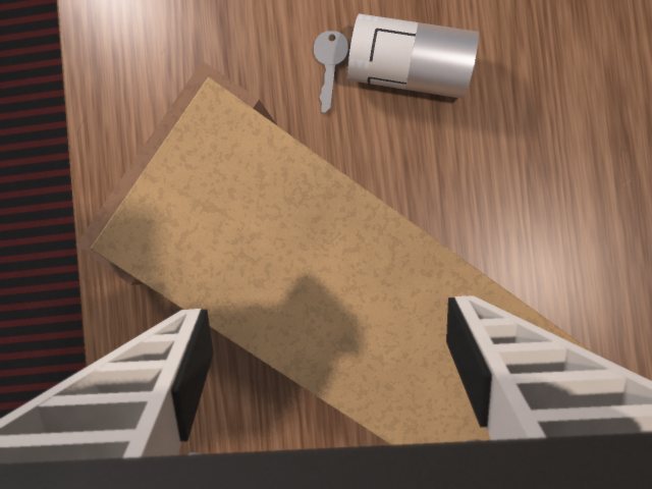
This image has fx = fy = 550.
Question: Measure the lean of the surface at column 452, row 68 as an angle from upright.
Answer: about 60°

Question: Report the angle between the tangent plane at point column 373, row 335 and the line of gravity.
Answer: about 78°

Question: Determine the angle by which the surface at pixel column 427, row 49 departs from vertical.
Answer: about 84°

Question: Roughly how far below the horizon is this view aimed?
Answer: about 84°

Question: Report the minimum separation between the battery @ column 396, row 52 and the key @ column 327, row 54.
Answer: about 4 mm

